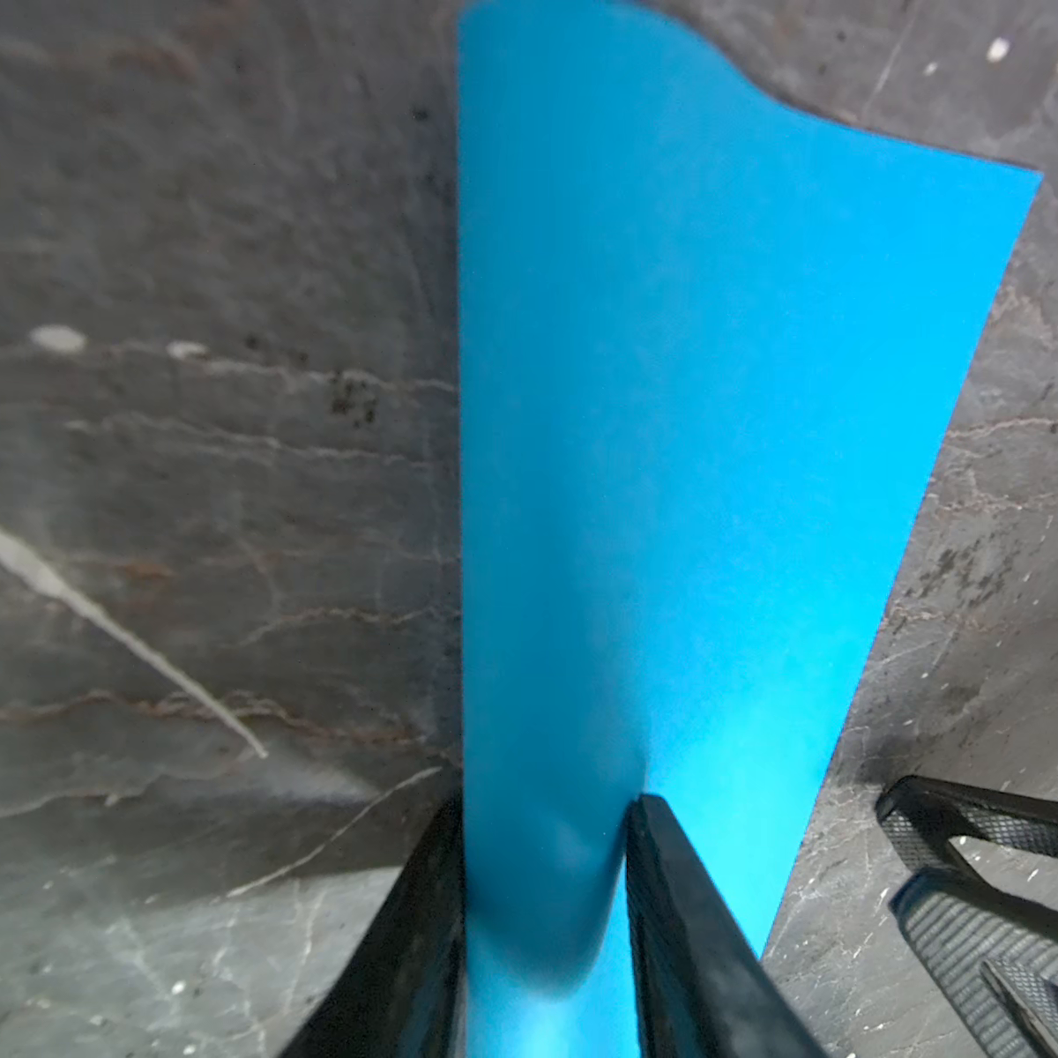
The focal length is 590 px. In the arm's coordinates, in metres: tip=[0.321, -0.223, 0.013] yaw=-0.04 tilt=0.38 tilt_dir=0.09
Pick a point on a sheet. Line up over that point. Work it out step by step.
Sheet: pixel (693, 411)
Where the gripper would land: (543, 844)
Gap right in the image ≈ 0.022 m
Gap up in the image ≈ 0.064 m
Image right, in the arm's axes = (cos(yaw), sin(yaw)) = (cos(-0.04), sin(-0.04)) = (0.999, -0.040)
Image up, in the arm's axes = (-sin(yaw), cos(yaw)) = (0.040, 0.999)
Move = gap right × image right + gap up × image up = 0.022 × (0.999, -0.040) + 0.064 × (0.040, 0.999) = (0.025, 0.063) m
Target = tip + move = (0.321, -0.223) + (0.025, 0.063) = (0.346, -0.160) m
Length of the move = √(0.025² + 0.063²) = 0.068 m
Lined up before moving (within 0.02 m)? 0.068 ≥ 0.02, so no
